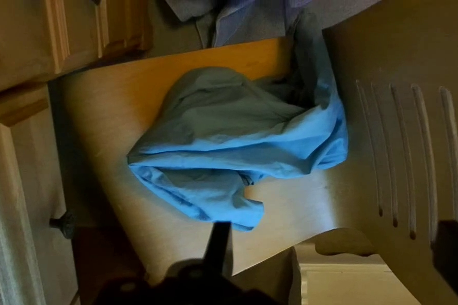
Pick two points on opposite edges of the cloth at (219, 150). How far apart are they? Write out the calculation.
Actual size: about 30.4 cm
Edge pixels: (159, 196), (331, 67)
Size in pixels = sqrt((331 - 159)^2 + (196 - 67)^2) = 215 px
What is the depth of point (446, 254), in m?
0.151
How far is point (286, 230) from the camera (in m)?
0.721
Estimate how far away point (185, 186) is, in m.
0.539
